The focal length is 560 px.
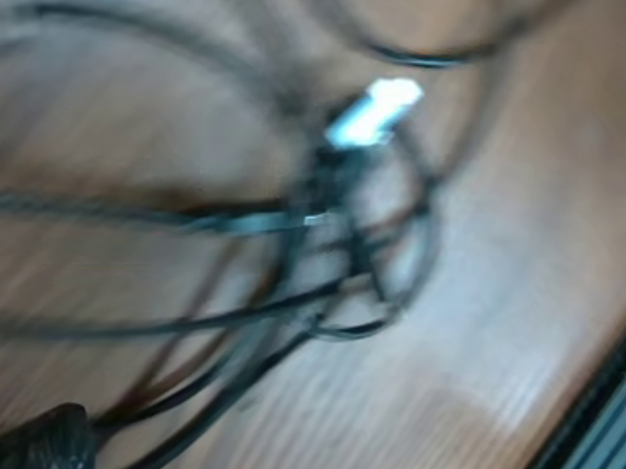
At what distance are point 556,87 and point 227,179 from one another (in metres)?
0.145

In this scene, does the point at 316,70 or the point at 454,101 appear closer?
the point at 316,70

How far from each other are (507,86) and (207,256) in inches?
5.38

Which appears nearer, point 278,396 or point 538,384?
point 278,396

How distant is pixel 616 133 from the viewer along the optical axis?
248 millimetres

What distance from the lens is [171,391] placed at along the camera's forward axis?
213 millimetres

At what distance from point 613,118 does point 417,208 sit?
4.25 inches

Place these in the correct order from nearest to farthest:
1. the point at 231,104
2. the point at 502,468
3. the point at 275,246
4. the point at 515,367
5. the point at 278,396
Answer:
the point at 231,104 → the point at 275,246 → the point at 278,396 → the point at 515,367 → the point at 502,468

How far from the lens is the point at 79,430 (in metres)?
0.095

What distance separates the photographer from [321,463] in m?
0.247

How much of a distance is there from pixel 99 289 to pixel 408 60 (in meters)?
0.135

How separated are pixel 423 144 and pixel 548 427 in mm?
184

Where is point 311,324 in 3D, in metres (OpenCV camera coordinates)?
(0.000, 0.036, 0.224)

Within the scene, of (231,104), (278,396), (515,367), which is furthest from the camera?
(515,367)

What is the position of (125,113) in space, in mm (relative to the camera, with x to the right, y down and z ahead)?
(-58, -38, 179)

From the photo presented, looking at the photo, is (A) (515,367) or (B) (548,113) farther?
(A) (515,367)

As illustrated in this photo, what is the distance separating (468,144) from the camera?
22.3cm

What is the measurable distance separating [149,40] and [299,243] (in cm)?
8.5

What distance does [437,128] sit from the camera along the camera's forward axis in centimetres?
21.6

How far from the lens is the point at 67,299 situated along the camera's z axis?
0.191m

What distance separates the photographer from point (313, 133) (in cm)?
20.1

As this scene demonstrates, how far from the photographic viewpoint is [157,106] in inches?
7.16

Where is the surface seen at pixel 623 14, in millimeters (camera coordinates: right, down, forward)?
(135, -96, 229)
